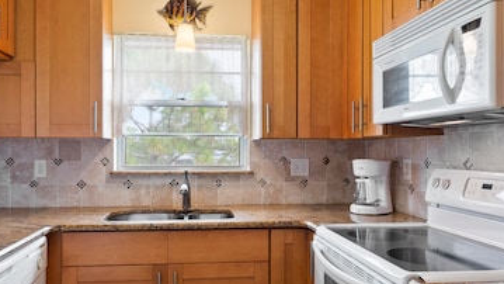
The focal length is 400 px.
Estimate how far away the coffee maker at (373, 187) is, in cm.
231.6
